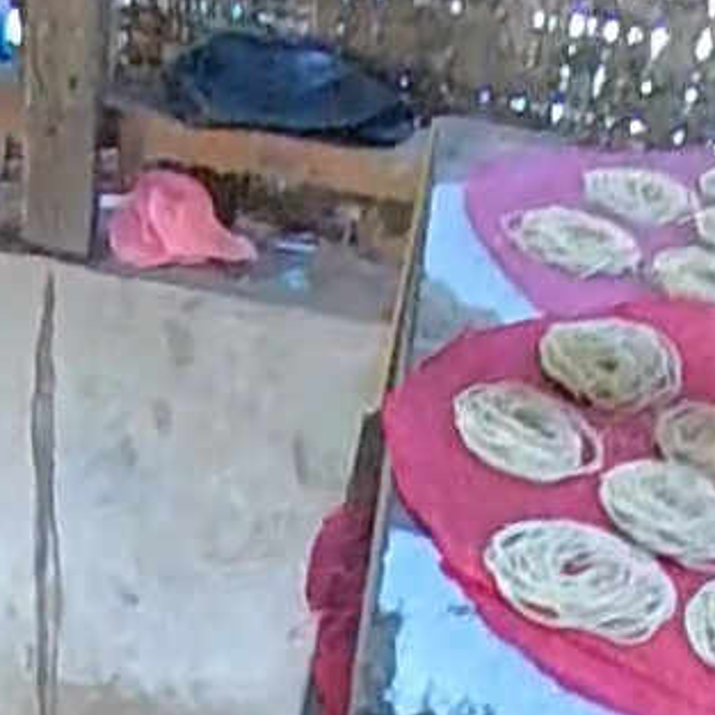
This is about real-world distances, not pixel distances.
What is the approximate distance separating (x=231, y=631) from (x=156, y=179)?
44.3 cm

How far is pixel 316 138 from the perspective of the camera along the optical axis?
4.016 ft

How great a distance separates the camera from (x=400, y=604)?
1.929ft

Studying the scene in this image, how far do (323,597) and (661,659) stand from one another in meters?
0.455

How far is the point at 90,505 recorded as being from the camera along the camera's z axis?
1.392m

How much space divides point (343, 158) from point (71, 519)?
44.1cm

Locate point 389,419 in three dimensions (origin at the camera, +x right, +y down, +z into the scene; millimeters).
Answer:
(15, 29, 713)

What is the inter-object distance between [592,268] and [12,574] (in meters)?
0.790

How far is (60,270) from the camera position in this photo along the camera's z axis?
4.037 feet

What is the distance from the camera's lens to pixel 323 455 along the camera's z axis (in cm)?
133.6

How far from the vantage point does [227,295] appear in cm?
124.2

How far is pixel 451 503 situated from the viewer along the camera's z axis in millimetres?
657

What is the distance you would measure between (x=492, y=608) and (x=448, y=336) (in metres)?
0.207

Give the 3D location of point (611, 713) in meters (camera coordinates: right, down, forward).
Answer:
(0.092, 0.130, 0.555)

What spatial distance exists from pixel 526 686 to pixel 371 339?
71.5cm

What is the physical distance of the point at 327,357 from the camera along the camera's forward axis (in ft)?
4.184

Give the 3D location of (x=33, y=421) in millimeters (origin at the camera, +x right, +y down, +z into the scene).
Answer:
(-296, 58, 1354)

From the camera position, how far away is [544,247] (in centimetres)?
88.0
